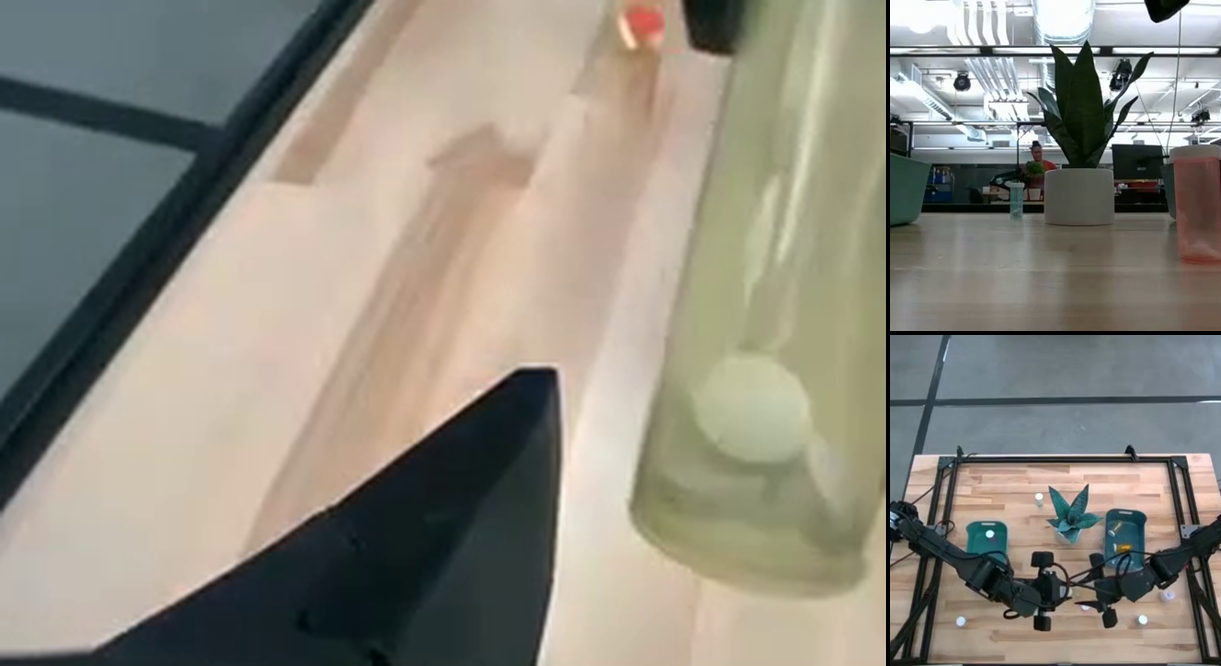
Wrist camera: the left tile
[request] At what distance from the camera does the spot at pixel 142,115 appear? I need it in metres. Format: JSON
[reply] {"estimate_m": 1.765}
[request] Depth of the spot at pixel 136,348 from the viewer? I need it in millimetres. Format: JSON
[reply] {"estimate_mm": 363}
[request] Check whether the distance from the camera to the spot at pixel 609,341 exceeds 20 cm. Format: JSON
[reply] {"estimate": true}
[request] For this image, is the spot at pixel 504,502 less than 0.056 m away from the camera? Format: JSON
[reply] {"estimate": false}
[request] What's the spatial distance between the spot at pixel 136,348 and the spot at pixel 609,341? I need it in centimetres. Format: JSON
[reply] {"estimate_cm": 14.5}
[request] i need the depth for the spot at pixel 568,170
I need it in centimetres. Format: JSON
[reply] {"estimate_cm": 41.8}
